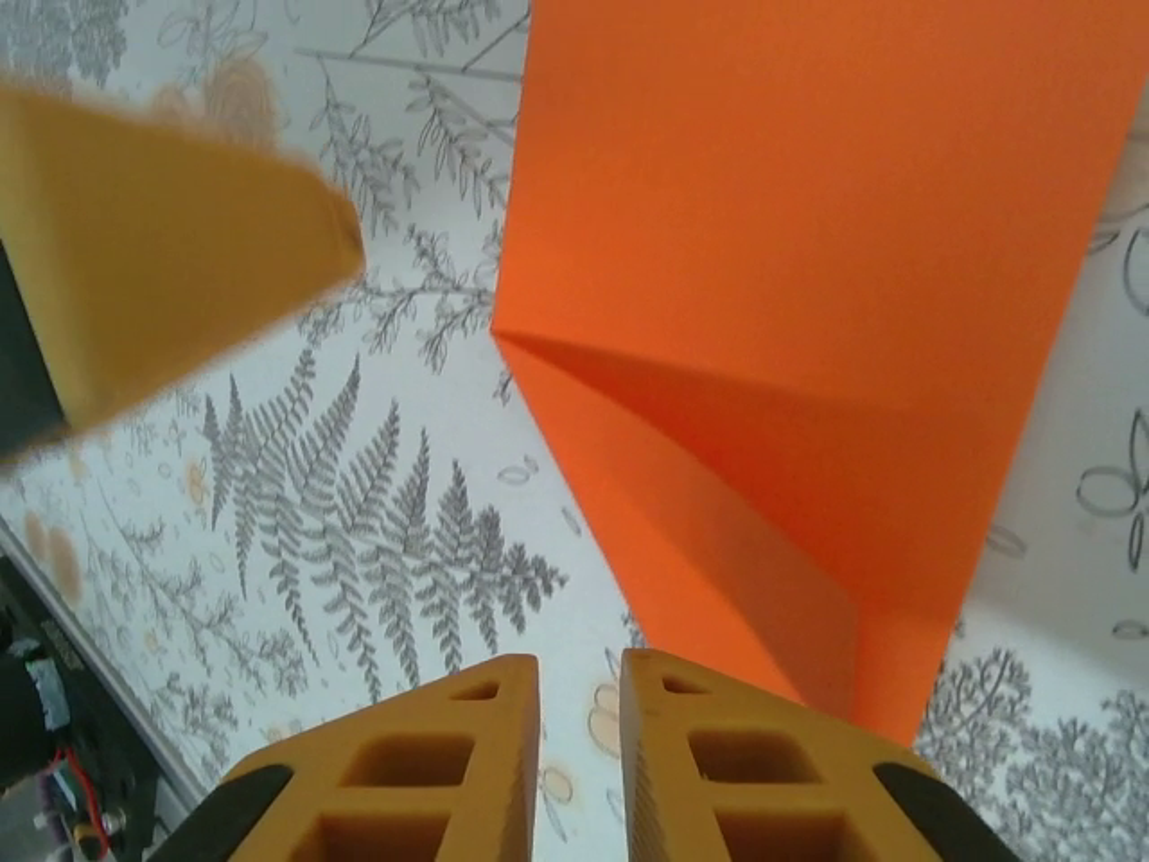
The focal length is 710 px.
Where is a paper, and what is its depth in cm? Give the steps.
Pixel: (776, 331)
Edges: (513, 193), (1038, 378)
Apparent size = √((1038 − 513)² + (378 − 193)²) = 557 px
Actual size ≈ 10.1 cm
Depth = focal length × actual size / apparent size = 710 × 10.1 / 557 = 12.9 cm
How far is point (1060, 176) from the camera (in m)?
0.092
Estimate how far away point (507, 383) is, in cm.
15.8
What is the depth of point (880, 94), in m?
0.104
